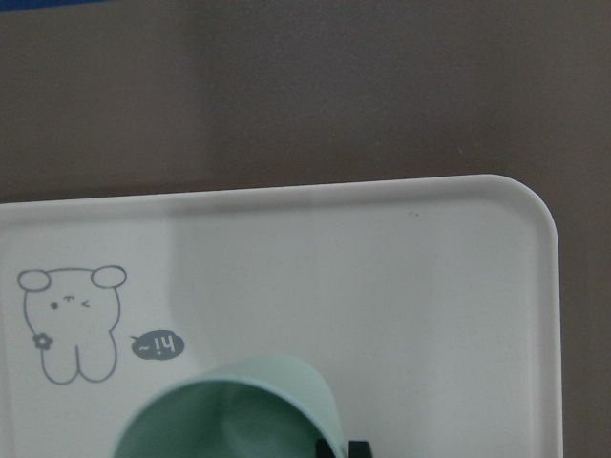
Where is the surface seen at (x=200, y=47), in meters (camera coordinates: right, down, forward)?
(-0.055, -0.094, 0.229)

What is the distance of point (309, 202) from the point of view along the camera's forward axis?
0.745ft

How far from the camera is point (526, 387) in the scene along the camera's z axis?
0.750 ft

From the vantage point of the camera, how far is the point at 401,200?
22.5 centimetres

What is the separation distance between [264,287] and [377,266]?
60 mm

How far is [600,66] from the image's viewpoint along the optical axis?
222 millimetres

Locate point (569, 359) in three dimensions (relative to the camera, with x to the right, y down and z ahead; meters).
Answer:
(0.138, 0.069, 0.230)

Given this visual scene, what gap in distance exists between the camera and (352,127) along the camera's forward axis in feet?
0.75

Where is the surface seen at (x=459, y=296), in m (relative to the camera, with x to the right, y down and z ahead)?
(0.080, 0.036, 0.228)

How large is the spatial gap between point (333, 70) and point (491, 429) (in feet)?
0.67

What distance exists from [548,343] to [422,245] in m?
0.08

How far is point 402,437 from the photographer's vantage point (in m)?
0.23

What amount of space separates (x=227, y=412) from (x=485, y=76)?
8.59 inches

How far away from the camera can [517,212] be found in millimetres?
222

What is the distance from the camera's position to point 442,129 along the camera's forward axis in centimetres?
22.7

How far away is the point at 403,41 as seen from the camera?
8.86 inches

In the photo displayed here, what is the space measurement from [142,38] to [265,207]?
4.32 inches

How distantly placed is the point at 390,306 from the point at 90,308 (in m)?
0.16
